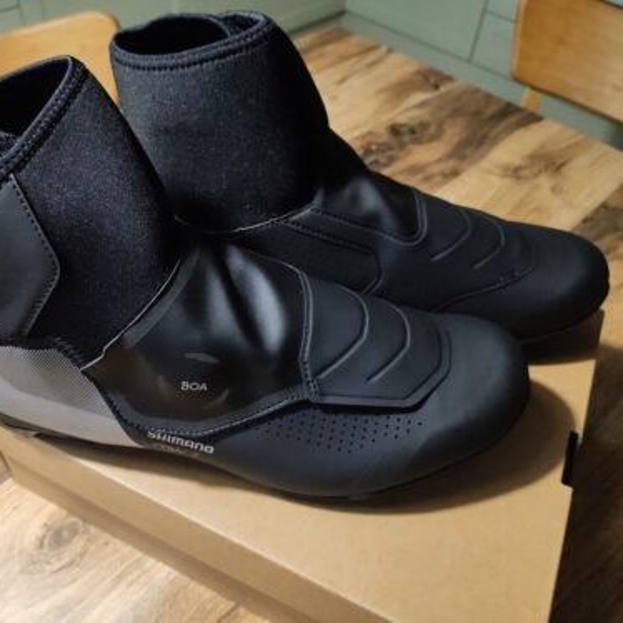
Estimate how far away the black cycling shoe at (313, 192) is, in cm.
33.8
